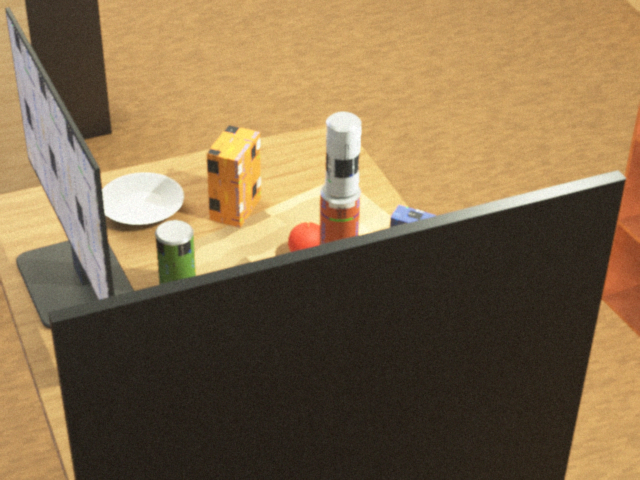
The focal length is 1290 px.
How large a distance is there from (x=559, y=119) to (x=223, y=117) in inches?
41.16

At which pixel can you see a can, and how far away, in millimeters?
[342,154], 2001 millimeters

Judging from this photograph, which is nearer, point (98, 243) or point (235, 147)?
point (98, 243)

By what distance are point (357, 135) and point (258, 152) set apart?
0.462m

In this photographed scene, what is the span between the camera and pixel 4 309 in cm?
329.0

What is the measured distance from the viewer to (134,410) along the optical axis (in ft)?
5.431

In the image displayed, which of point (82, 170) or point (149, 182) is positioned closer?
point (82, 170)

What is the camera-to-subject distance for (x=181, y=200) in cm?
244.9

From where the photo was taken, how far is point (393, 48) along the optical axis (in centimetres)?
433.2

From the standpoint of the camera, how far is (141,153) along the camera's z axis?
3835mm

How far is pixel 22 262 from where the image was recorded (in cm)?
232.2

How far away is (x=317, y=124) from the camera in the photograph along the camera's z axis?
396.9cm

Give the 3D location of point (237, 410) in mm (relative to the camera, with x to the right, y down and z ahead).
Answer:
(-111, 229, 1732)

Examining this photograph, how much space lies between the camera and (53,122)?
6.765ft

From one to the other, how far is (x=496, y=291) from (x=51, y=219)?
3.273 ft

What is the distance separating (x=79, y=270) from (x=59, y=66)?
157.2 cm

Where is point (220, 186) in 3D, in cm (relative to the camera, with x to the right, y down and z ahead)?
(-18.4, -9.9, 237.9)

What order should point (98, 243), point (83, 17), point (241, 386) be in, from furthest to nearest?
point (83, 17) → point (98, 243) → point (241, 386)
